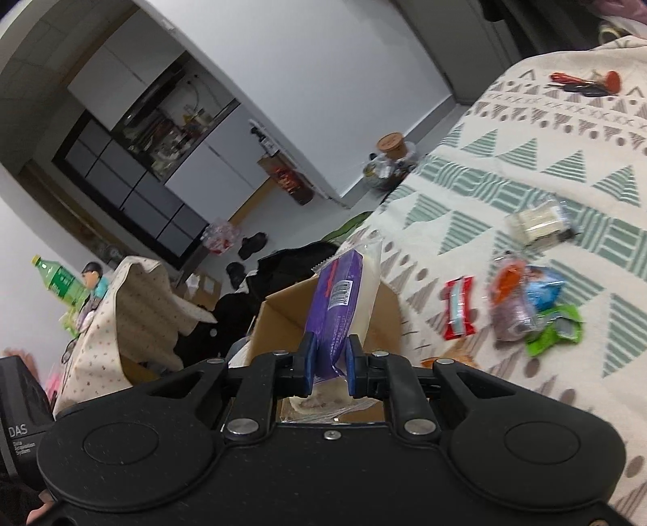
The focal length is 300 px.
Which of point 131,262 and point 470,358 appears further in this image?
point 131,262

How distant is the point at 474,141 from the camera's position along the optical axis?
0.422 meters

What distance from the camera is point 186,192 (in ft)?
7.135

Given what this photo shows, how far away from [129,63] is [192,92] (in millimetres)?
714

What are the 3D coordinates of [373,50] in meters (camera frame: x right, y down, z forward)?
(0.194, -1.009, 1.144)

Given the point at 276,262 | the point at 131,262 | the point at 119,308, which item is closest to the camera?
the point at 131,262

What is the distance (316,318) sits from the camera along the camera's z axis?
146 mm

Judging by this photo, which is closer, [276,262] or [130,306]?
[130,306]

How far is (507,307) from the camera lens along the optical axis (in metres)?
0.221

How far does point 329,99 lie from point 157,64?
170.2 cm

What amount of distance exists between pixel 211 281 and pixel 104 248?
1448 millimetres

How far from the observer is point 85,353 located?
0.393m

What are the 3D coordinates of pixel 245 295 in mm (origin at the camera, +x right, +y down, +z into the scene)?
(-432, 147, 1470)

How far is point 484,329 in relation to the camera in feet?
0.842

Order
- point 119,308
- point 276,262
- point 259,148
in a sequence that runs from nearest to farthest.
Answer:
1. point 119,308
2. point 276,262
3. point 259,148

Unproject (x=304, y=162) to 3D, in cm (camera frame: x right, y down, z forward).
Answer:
(-12.8, -49.0, 136.4)

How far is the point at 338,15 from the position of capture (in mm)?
1012

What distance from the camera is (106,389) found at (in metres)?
0.401

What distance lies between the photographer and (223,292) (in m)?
1.808

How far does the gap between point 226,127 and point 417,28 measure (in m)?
1.583

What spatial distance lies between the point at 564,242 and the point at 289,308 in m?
0.330

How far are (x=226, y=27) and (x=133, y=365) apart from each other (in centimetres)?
126.8

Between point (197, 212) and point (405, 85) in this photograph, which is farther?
point (197, 212)
